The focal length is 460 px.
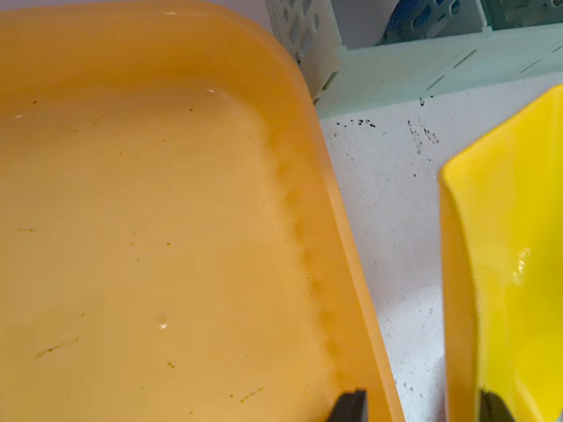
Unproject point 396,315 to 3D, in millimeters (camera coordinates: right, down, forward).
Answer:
(69, 58, 276)

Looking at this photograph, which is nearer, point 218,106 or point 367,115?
point 218,106

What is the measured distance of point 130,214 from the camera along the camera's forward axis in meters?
0.256

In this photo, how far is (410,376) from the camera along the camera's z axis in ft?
0.899

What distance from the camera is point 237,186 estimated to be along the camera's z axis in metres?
0.264

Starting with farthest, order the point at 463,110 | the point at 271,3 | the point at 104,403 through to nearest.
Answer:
the point at 463,110
the point at 271,3
the point at 104,403

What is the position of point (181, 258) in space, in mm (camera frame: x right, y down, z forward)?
(-45, 21, 257)

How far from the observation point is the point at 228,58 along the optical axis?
0.241m

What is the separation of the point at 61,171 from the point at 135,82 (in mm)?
51

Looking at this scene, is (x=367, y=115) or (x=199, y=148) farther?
(x=367, y=115)

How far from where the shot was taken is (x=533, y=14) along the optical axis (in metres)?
0.264

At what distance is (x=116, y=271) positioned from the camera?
0.253 meters

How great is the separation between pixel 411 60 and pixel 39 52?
16.0 centimetres

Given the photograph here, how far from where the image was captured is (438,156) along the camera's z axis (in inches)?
11.53

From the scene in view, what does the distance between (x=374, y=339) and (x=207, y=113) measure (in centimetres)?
14.2

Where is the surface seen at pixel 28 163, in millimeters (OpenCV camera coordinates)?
(-110, -23, 252)

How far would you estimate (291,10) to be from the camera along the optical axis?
24.2 centimetres

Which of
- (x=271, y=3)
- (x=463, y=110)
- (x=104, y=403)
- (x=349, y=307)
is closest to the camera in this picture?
(x=349, y=307)

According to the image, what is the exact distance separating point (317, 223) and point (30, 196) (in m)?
0.129

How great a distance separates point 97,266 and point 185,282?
0.126 feet

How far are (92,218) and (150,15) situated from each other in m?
0.097

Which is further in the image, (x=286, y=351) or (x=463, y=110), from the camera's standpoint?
(x=463, y=110)

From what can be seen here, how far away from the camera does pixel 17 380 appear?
0.244 m
